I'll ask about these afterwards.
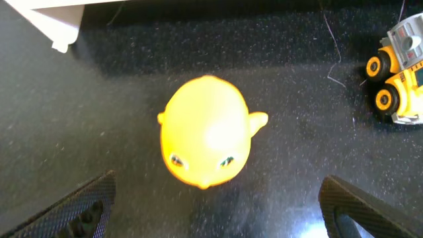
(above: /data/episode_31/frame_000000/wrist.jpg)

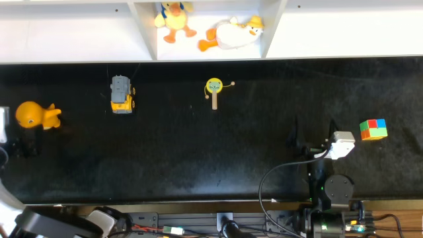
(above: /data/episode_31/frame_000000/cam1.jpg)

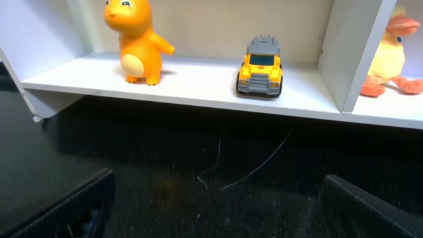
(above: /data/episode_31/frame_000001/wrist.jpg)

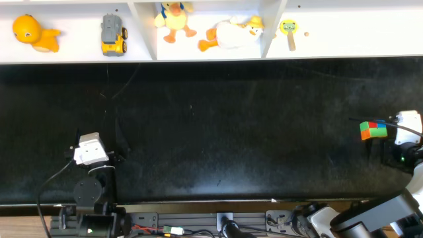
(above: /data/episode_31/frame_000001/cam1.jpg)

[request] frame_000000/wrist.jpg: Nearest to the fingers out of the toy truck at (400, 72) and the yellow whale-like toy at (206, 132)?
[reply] the yellow whale-like toy
